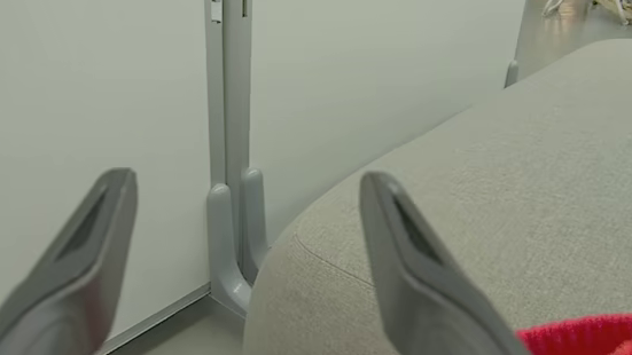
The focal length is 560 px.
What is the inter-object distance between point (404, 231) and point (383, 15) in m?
0.919

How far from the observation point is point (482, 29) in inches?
50.39

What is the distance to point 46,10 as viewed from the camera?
1.650 ft

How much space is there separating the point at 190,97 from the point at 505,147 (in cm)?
36.4

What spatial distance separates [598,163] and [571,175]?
0.144 ft

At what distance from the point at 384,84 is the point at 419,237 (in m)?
0.970

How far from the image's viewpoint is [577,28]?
10.247 feet

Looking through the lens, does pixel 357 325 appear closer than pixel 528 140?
Yes

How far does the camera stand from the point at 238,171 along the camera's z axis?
802mm

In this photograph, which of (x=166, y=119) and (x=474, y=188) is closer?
(x=474, y=188)

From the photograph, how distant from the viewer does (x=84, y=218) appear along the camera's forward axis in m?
0.088

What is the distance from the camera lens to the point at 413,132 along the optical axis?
118.7 centimetres

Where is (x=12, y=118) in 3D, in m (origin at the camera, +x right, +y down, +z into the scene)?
(-0.294, -0.058, 0.508)

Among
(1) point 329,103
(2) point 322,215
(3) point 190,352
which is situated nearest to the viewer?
(2) point 322,215

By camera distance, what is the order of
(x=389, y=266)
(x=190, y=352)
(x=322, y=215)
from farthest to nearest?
(x=190, y=352) → (x=322, y=215) → (x=389, y=266)

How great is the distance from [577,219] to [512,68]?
41.45 inches

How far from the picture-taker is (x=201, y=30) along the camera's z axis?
67.0 cm

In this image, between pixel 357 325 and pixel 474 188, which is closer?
pixel 357 325

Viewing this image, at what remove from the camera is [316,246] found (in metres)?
0.502

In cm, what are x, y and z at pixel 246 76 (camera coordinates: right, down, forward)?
(-9.3, -13.9, 75.1)

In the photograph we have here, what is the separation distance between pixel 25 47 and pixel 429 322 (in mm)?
528

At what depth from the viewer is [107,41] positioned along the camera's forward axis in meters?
0.567

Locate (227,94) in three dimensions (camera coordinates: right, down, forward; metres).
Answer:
(-0.117, -0.113, 0.743)
